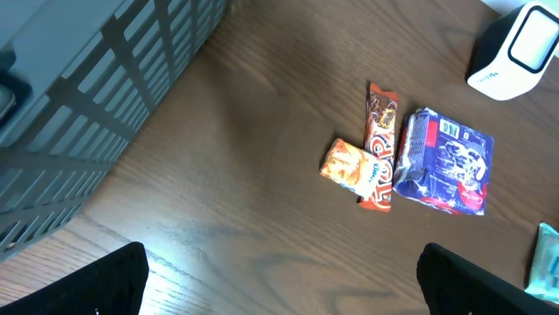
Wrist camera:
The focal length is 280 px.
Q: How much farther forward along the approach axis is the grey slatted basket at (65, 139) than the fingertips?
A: 8.8cm
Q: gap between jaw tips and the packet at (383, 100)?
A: 36.5cm
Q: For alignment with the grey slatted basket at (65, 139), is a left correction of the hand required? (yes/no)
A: yes
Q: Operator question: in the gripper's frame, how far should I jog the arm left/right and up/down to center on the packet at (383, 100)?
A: 14.6cm to the right, 3.2cm down
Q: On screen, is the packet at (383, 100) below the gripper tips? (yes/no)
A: no
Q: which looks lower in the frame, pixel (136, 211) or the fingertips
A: the fingertips
